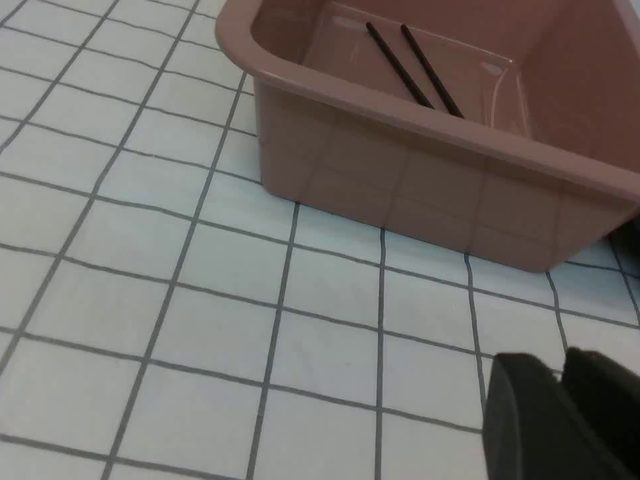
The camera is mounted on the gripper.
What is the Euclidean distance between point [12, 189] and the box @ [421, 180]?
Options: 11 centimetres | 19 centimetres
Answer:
19 centimetres
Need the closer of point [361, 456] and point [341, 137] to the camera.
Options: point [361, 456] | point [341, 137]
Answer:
point [361, 456]
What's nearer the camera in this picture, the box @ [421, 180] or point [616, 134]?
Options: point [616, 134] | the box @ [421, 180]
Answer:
the box @ [421, 180]
